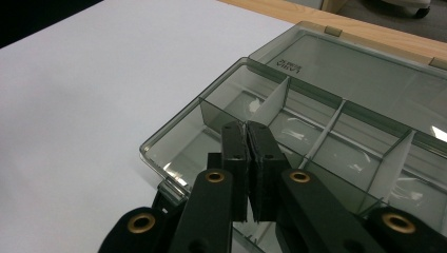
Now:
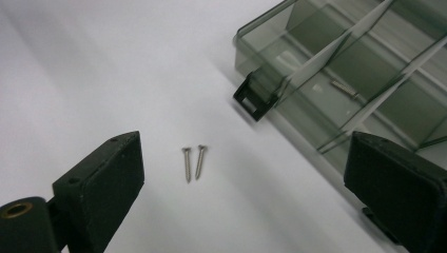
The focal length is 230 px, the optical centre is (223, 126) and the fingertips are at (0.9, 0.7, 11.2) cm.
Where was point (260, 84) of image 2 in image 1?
[170, 195]
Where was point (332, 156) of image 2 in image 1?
out of view
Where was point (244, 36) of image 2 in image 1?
[151, 148]
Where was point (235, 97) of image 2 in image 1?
[154, 206]
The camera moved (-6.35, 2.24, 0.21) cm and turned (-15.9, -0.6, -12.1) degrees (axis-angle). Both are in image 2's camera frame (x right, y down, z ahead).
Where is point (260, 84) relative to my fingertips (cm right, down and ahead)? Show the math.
Same point in image 1: (170, 195)
Lens distortion: small
With the camera's turn undone = (170, 195) rotated by (15.9, 0.6, 12.1) degrees = (168, 118)
Shift in x = 168 - 260 = -92 px
Pixels from centre = 168 - 223 = -55 px
Depth = (focal length * move right - pixels from centre * move ahead) / shift = (230 * (-6.35) - (-55) * 0.21) / (-92) = (-1460.5 - (-11.55)) / (-92) = -1448.95 / (-92) = 15.7 cm
Right of the camera = (x - centre x) * depth / focal length = (260 - 223) * 15.7 / 230 = 2.5 cm
Down from the camera = (y - centre y) * depth / focal length = (84 - 126) * 15.7 / 230 = -2.9 cm
From the fingertips = (right, down, depth) - fingertips = (2.5, -2.9, 15.7) - (0.9, 0.7, 11.2) = (1.6, -3.6, 4.5) cm
Is that point where the fingertips would close? no
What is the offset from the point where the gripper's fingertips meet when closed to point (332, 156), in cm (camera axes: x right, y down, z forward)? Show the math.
Same point in image 1: out of view, so can't triangulate
Estimated depth ≈ 15.4 cm
Right of the camera = (x - centre x) * depth / focal length = (332 - 223) * 15.4 / 230 = 7.3 cm
Down from the camera = (y - centre y) * depth / focal length = (156 - 126) * 15.4 / 230 = 2.0 cm
From the fingertips = (right, down, depth) - fingertips = (7.3, 2.0, 15.4) - (0.9, 0.7, 11.2) = (6.4, 1.3, 4.2) cm
Is that point where the fingertips would close? no
